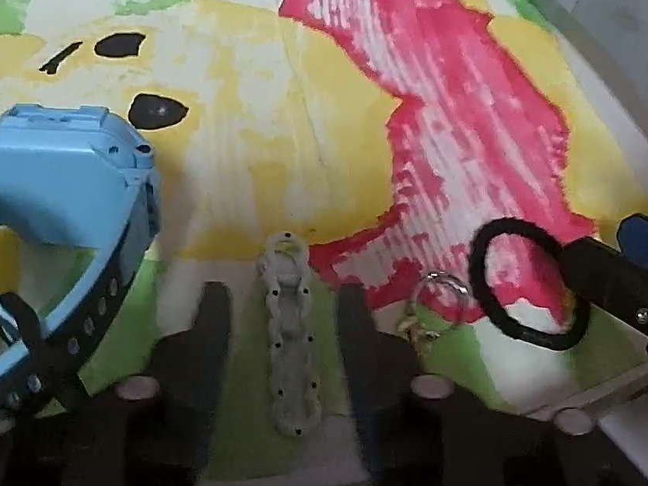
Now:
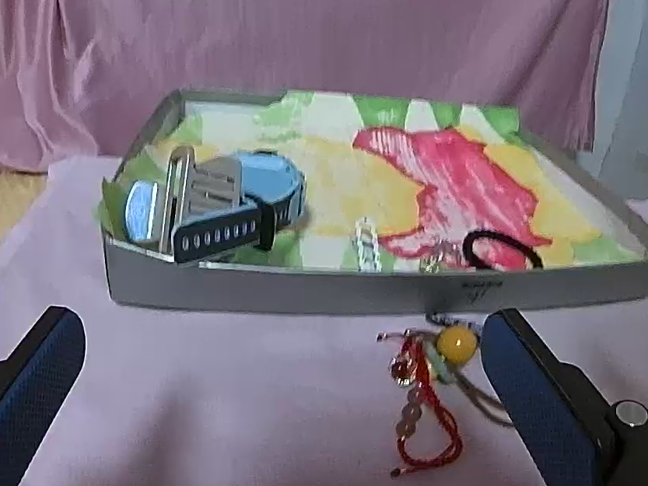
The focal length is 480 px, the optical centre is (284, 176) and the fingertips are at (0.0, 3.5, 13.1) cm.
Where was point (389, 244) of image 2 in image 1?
[335, 269]
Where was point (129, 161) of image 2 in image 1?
out of view
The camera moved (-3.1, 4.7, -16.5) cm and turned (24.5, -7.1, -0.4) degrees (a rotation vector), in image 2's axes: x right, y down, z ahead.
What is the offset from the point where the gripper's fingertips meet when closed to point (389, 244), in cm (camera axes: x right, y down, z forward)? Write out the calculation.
In image 1: (335, 269)
Lens distortion: small
Corrected for the turn = (335, 269) rotated by (-24.5, 7.1, 0.4) degrees = (413, 525)
Shift in y = 525 - 244 = 281 px
Pixels from centre = 525 - 176 = 349 px
Depth = (focal length × move down - pixels from centre × move ahead) / shift = (480 × 4.7 - 349 × (-16.5)) / 281 = (2256 - (-5758.5)) / 281 = 8014.5 / 281 = 28.5 cm
Right of the camera ≈ 6.4 cm
Down from the camera ≈ 4.1 cm
Offset = (right, down, depth) - fingertips = (6.4, 4.1, 28.5) - (0.0, 3.5, 13.1) = (6.4, 0.6, 15.4) cm
If I closed now, would that point be between the fingertips? no
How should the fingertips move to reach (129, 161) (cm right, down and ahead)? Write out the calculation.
In image 1: out of view, so can't triangulate
Estimated depth ≈ 28.5 cm
Right of the camera ≈ -9.6 cm
Down from the camera ≈ -1.0 cm
Offset = (right, down, depth) - fingertips = (-9.6, -1.0, 28.5) - (0.0, 3.5, 13.1) = (-9.6, -4.5, 15.4) cm
If I closed now, would that point be between the fingertips? no
